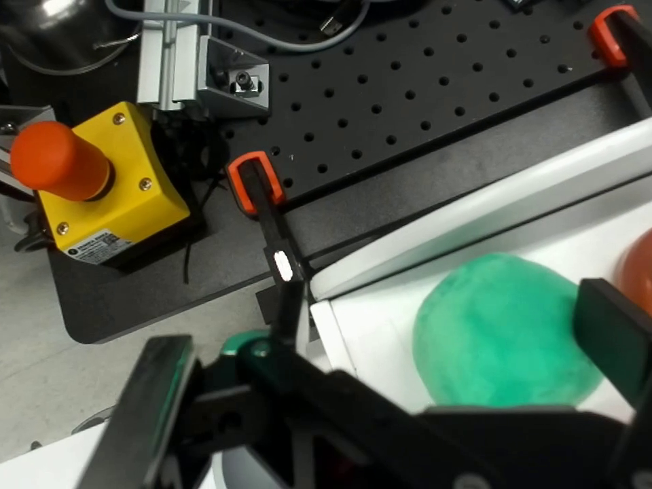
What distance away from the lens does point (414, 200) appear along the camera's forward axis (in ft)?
1.115

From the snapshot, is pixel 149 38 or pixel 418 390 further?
pixel 149 38

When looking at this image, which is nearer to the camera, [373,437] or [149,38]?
[373,437]

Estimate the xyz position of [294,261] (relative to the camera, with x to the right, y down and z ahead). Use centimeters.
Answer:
(-1.8, 1.0, 29.5)

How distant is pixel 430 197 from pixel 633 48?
0.528 feet

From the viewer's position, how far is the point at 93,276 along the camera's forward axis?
36.0cm

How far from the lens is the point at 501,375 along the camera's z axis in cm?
16.1

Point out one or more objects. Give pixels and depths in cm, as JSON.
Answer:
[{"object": "round green ball", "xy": [498, 333], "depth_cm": 16.6}, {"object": "white countertop", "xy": [367, 325], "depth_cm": 21.9}]

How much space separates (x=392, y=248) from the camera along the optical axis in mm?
191

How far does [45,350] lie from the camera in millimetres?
1128

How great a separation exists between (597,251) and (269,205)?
0.186 meters

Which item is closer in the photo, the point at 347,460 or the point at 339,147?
the point at 347,460

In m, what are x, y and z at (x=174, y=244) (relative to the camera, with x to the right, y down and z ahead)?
(-0.106, 0.000, 0.357)

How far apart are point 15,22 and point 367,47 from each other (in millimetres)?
250

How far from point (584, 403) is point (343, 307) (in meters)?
0.108

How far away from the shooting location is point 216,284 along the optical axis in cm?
34.7

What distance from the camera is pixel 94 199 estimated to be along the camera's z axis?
0.994ft

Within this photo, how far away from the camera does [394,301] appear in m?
0.220
